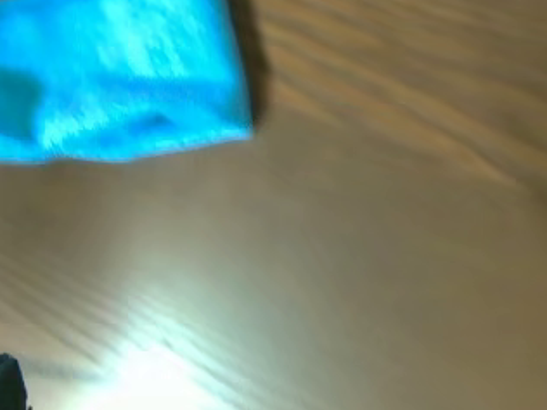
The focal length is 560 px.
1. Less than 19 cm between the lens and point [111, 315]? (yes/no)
No.
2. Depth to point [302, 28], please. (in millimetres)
321 mm.
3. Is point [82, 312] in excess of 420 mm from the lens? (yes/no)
No.
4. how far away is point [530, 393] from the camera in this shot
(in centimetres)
27.9 cm.
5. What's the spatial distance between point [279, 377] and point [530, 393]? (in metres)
0.128 m.
